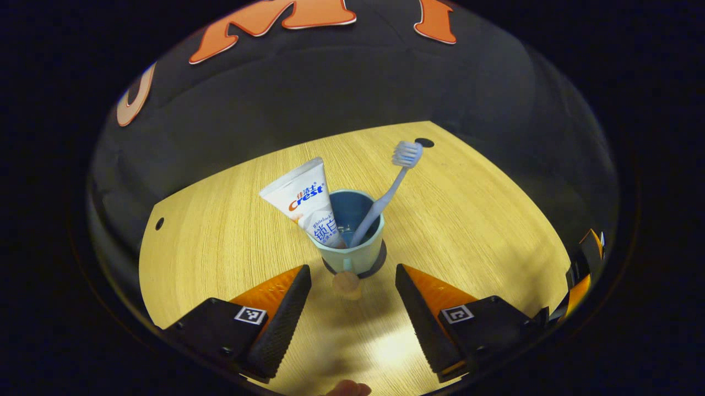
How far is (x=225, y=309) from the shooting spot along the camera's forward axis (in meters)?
0.06

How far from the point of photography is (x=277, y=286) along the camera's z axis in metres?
0.10

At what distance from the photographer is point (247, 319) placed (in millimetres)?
53

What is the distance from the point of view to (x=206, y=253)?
0.777ft

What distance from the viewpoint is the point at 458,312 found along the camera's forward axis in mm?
58

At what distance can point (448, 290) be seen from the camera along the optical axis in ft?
0.28

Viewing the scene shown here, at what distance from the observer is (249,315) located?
0.06 m

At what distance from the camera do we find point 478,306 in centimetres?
5.6
